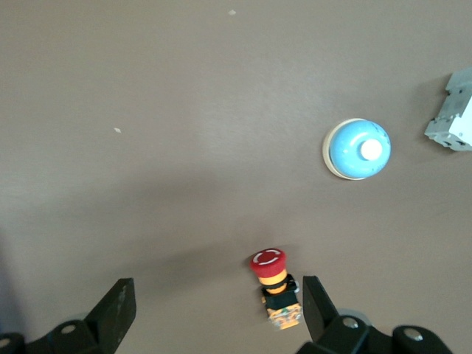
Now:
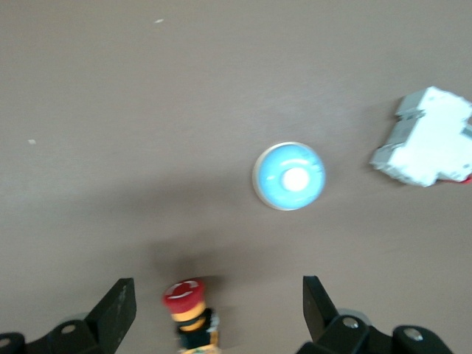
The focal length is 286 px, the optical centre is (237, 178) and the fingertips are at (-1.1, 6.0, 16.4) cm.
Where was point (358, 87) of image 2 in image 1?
[411, 67]
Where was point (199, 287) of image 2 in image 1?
[282, 255]
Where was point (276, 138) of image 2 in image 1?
[342, 116]
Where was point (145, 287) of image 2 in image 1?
[228, 259]
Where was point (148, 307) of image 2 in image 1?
[231, 277]
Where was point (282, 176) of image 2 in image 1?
[359, 147]
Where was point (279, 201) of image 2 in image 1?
[353, 171]
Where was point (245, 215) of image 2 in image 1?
[319, 188]
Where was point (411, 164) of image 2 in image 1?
[466, 132]
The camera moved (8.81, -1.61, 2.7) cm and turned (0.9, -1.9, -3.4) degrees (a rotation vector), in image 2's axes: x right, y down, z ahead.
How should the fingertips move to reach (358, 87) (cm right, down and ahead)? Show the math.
Same point in image 1: (411, 67)
Lens distortion: small
With the camera's turn undone = (411, 67) rotated by (-0.9, 1.9, 3.4) degrees = (430, 81)
Parallax in x = 430 - 358 = 72 px
Pixels from centre = 430 - 237 = 193 px
Depth = (focal length × move right - pixels from centre × move ahead) / parallax = (286 × 8.81 - 193 × 2.7) / 72 = (2519.66 - 521.1) / 72 = 1998.56 / 72 = 27.8 cm
Right of the camera = (x - centre x) × depth / focal length = (358 - 237) × 27.8 / 286 = 11.8 cm
Down from the camera = (y - centre y) × depth / focal length = (87 - 178) × 27.8 / 286 = -8.8 cm
From the fingertips = (right, down, depth) - fingertips = (11.8, -8.8, 27.8) - (-1.1, 6.0, 16.4) = (12.9, -14.8, 11.4) cm
Between the fingers? no
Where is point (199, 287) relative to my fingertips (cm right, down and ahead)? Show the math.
Same point in image 1: (282, 255)
Lens distortion: small
With the camera's turn undone = (282, 255) rotated by (-0.9, 1.9, 3.4) degrees = (287, 263)
Parallax in x = 287 - 199 = 88 px
Pixels from centre = 287 - 237 = 50 px
Depth = (focal length × move right - pixels from centre × move ahead) / parallax = (286 × 8.81 - 50 × 2.7) / 88 = (2519.66 - 135) / 88 = 2384.66 / 88 = 27.1 cm
Right of the camera = (x - centre x) × depth / focal length = (199 - 237) × 27.1 / 286 = -3.6 cm
Down from the camera = (y - centre y) × depth / focal length = (287 - 178) × 27.1 / 286 = 10.3 cm
From the fingertips = (right, down, depth) - fingertips = (-3.6, 10.3, 27.1) - (-1.1, 6.0, 16.4) = (-2.5, 4.3, 10.7) cm
Between the fingers? no
